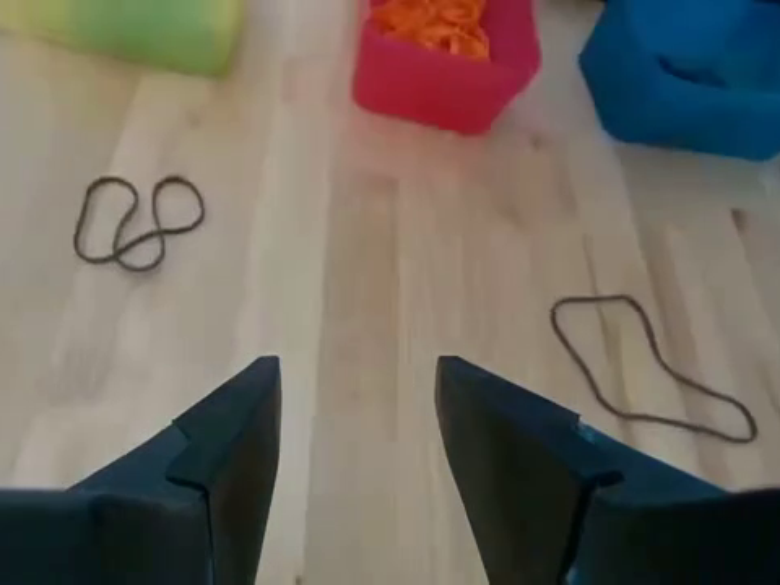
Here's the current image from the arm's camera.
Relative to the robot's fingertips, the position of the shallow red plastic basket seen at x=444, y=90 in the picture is higher.
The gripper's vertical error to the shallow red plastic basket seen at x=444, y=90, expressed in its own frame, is 7 centimeters up.
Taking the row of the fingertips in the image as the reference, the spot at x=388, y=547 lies below it.
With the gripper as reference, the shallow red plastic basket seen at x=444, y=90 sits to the right.
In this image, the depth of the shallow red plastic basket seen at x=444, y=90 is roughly 37 centimeters.
